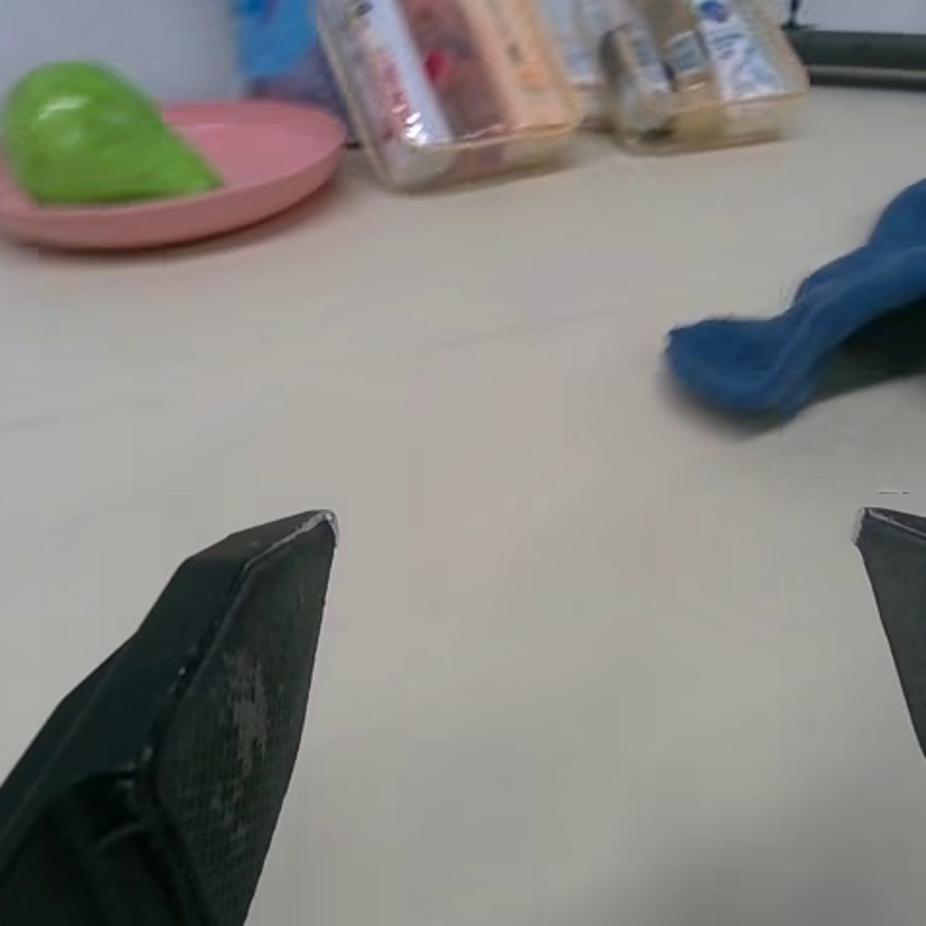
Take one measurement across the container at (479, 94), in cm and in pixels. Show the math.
Physical span ≈ 13.1 cm
Edge pixels: (346, 94), (575, 94)
Apparent span = 575 - 346 = 229 px
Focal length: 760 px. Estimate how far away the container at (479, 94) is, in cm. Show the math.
Distance from the camera = focal length × physical span / apparent span = 760 × 13.1 / 229 = 43.5 cm
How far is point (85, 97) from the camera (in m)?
0.323
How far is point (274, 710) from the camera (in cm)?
7.6
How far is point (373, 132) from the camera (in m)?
0.415
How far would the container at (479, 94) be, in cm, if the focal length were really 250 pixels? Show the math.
Distance from the camera = focal length × physical span / apparent span = 250 × 13.1 / 229 = 14.3 cm
